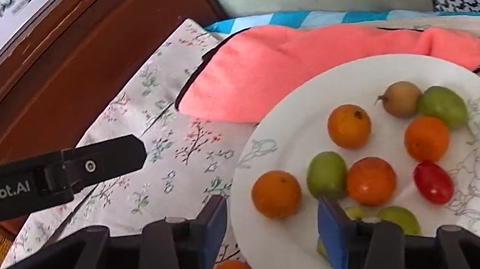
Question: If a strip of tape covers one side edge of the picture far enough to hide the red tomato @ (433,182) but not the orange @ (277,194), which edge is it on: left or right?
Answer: right

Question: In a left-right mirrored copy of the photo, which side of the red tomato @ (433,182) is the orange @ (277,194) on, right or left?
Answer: right

